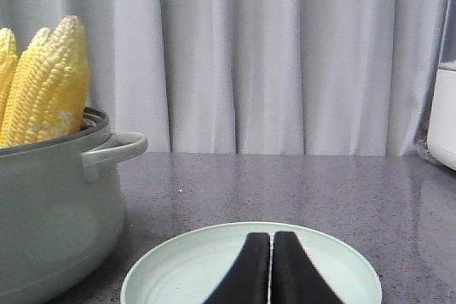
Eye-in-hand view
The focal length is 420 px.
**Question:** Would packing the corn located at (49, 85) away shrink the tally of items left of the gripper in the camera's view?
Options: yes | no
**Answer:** yes

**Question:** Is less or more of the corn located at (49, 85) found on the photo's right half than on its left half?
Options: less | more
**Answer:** less

